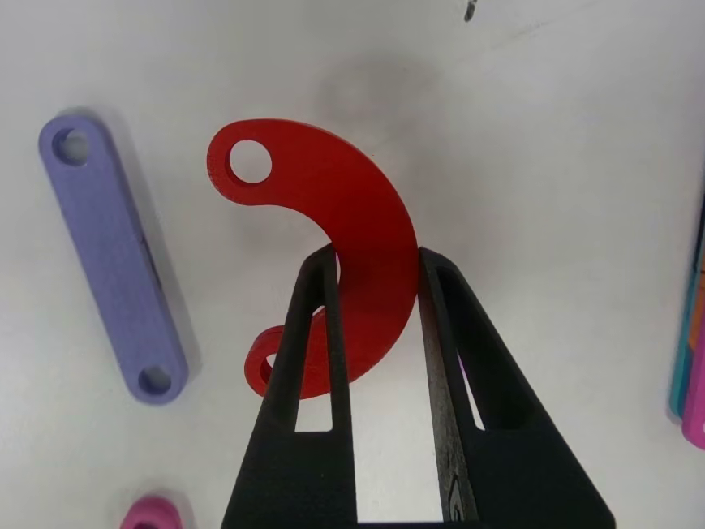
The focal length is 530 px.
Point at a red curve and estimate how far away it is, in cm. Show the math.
Position in the image: (330, 195)
Edge pixels: (256, 119), (402, 328)
Span in the image = sqrt((402 - 256)^2 + (328 - 119)^2) = 255 px
Real span ≈ 5.8 cm
Distance from the camera = focal length * real span / span in the image = 530 * 5.8 / 255 = 12.1 cm
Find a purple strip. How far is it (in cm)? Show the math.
Position in the image: (112, 259)
Edge pixels: (64, 116), (170, 400)
Span in the image = sqrt((170 - 64)^2 + (400 - 116)^2) = 303 px
Real span ≈ 8.7 cm
Distance from the camera = focal length * real span / span in the image = 530 * 8.7 / 303 = 15.2 cm
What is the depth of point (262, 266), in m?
0.162
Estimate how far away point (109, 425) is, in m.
0.170
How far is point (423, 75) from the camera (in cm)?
15.3
